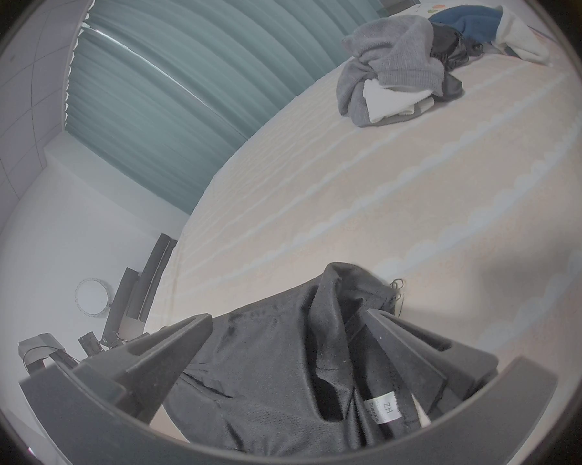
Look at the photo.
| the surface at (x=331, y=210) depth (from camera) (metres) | 0.20 |
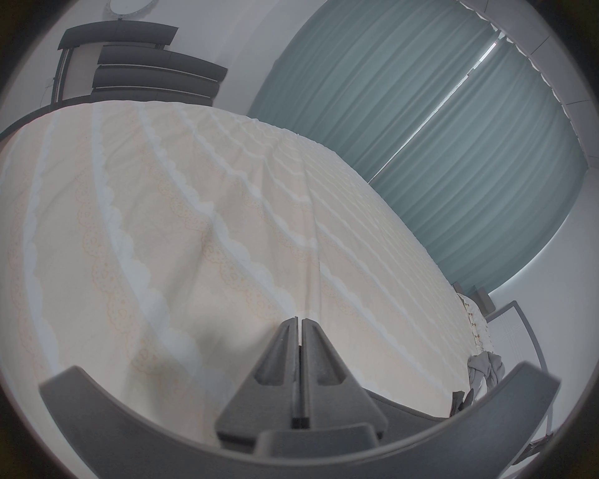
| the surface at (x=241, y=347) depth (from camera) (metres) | 0.09 |
